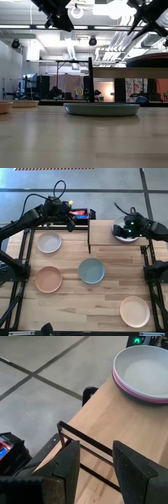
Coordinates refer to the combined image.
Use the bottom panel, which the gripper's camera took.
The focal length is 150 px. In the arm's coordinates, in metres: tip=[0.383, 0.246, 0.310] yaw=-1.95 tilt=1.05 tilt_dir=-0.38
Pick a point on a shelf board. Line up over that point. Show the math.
Shelf board: at (130, 429)
Going straight down, the gripper lands at: (90, 502)
Error right in the picture ≈ 0.089 m
Error up in the picture ≈ 0.141 m
Picture right, in the arm's axes = (cos(yaw), sin(yaw)) = (cos(-1.95), sin(-1.95)) = (-0.370, -0.929)
Picture up, in the arm's axes = (-sin(yaw), cos(yaw)) = (0.929, -0.370)
Move = error right * picture right + error up * picture up = 0.089 * (-0.370, -0.929) + 0.141 * (0.929, -0.370) = (0.098, -0.135) m
Goal = tip + move = (0.383, 0.246) + (0.098, -0.135) = (0.481, 0.111) m
Length of the move = sqrt(0.098^2 + (-0.135)^2) = 0.167 m
Lined up before moving (within 0.02 m)? 0.167 >= 0.02, so no
